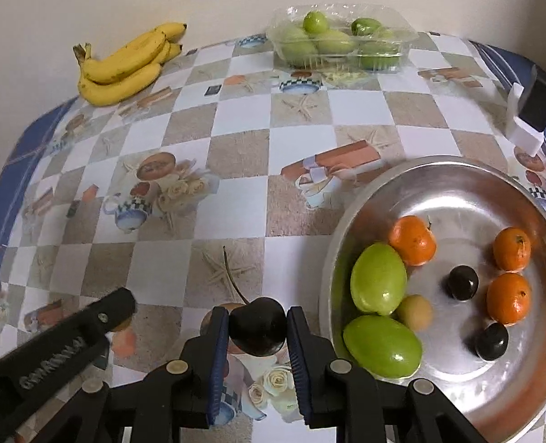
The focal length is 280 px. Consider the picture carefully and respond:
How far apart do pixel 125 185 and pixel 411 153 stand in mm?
314

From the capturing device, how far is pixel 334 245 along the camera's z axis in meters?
0.183

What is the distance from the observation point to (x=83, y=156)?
0.345m

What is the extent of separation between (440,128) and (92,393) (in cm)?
34.3

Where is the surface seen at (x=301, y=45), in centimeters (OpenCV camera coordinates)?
(3.8, -22.2, 29.8)

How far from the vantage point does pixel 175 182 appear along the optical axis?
277 mm

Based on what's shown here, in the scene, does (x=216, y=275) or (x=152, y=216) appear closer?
(x=216, y=275)

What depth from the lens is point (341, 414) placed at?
0.063 meters

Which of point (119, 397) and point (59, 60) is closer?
point (119, 397)

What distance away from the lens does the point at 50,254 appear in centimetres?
27.5

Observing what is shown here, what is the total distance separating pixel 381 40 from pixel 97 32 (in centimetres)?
49.6

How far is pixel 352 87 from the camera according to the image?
0.298 m

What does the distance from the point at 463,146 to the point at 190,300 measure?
311mm

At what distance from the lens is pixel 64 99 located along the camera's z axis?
0.485 m

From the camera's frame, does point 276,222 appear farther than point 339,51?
No

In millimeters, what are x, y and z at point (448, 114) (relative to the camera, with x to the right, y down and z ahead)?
(206, -129, 260)

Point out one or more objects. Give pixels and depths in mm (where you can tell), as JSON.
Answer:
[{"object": "dark cherry", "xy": [258, 325], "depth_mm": 112}, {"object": "pale apricot", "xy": [415, 312], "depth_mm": 163}, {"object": "metal bowl", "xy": [527, 394]}]

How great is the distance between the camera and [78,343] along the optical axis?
0.070 metres
